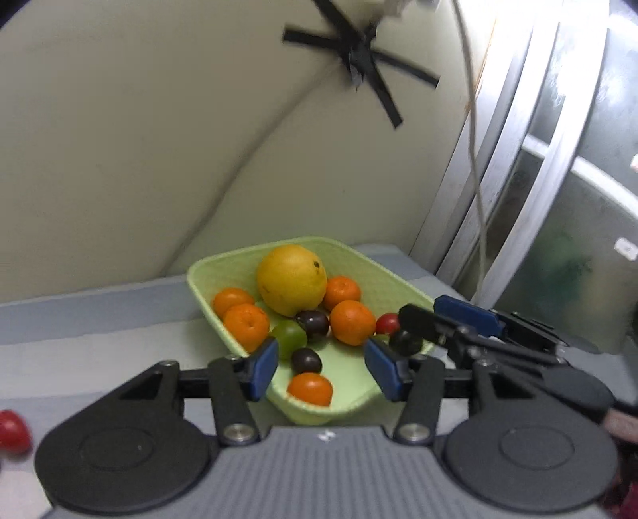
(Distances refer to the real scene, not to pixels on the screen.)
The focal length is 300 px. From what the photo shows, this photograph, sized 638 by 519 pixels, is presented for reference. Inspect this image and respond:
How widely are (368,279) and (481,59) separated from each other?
0.417 meters

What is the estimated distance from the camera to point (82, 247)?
210 millimetres

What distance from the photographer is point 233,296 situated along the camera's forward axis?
0.768 feet

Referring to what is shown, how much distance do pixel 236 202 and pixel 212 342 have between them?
14.4 centimetres

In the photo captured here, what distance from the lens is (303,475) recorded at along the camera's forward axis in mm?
46

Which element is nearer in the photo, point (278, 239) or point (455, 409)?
point (455, 409)

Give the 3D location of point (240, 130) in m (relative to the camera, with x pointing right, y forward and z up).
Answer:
(-0.080, 0.244, 0.133)

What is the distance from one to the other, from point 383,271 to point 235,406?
0.774 ft

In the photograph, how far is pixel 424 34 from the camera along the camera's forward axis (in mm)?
267

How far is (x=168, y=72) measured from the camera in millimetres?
173

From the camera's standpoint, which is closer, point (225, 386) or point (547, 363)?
point (225, 386)

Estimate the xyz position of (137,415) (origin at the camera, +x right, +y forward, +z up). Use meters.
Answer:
(-0.047, 0.057, -0.035)

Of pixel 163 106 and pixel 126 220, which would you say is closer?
pixel 163 106

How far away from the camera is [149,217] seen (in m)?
0.242

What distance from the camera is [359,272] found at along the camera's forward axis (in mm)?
306

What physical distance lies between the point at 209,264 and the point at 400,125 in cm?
29.2

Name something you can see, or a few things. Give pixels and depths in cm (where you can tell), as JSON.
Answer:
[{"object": "big yellow citrus", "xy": [290, 286], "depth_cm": 24.1}, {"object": "green fruit", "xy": [290, 337], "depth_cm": 21.9}, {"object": "dark plum", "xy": [405, 342]}, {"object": "green basket", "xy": [359, 260], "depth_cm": 30.6}, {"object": "counter", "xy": [99, 319], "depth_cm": 20.7}]

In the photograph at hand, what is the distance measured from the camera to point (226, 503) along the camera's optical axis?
0.038 meters
